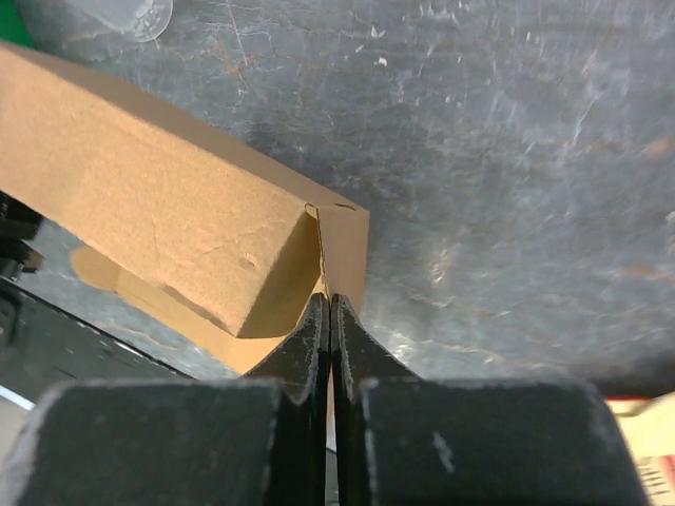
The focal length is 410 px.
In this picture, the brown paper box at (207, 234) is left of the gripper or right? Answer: Left, judging by the image.
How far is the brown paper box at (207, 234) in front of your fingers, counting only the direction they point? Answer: Approximately 1.3 centimetres.
